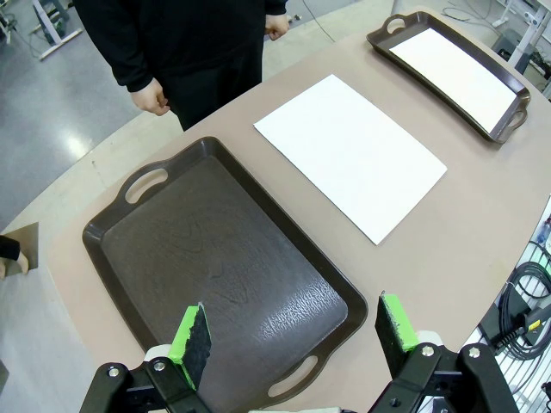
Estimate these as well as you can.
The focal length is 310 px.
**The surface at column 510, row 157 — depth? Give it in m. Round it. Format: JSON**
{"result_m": 0.52}

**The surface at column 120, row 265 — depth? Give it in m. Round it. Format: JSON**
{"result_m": 0.45}

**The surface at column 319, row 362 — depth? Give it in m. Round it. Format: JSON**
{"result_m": 0.37}

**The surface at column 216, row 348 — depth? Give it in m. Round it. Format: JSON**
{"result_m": 0.40}

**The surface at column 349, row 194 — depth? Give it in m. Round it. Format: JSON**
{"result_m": 0.49}

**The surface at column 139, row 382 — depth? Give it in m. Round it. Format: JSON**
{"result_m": 0.09}

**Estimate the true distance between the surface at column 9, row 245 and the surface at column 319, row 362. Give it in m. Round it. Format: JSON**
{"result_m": 1.72}

